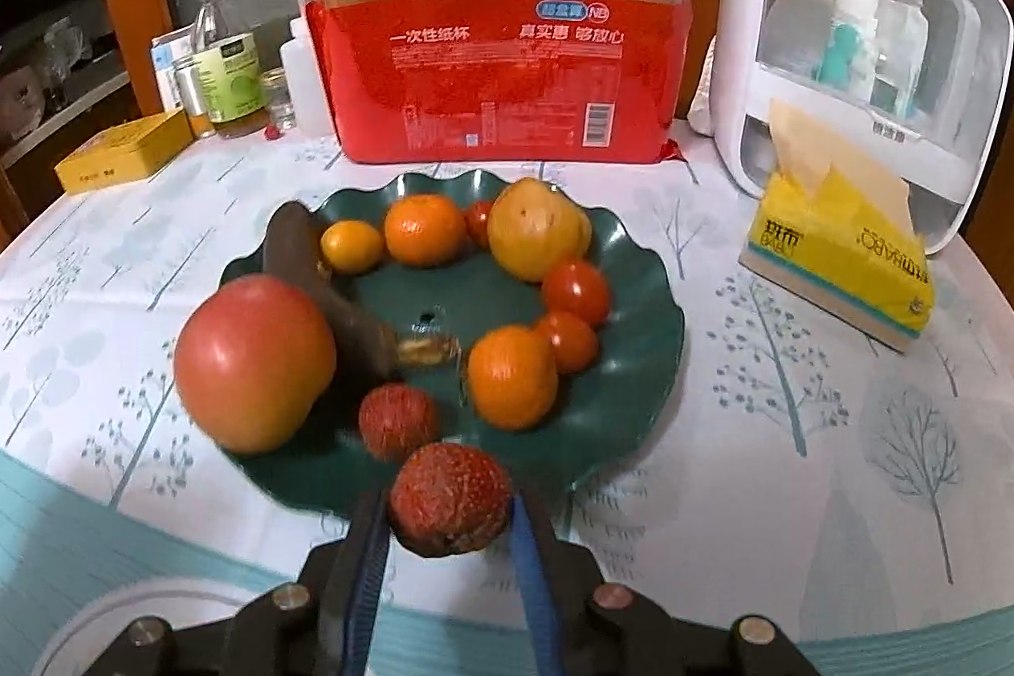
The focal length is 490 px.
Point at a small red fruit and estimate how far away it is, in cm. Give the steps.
Pixel: (449, 498)
Edges: (390, 499), (510, 499)
Size in pixels = 510 - 390 = 120 px
True size ≈ 2.9 cm
Distance = focal length × true size / size in pixels = 490 × 2.9 / 120 = 11.8 cm
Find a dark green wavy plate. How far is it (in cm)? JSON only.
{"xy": [605, 411], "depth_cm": 19.4}
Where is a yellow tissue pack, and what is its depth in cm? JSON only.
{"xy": [832, 234], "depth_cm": 21.5}
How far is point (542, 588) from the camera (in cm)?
8.2
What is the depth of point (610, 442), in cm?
17.6
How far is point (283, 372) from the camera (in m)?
0.17
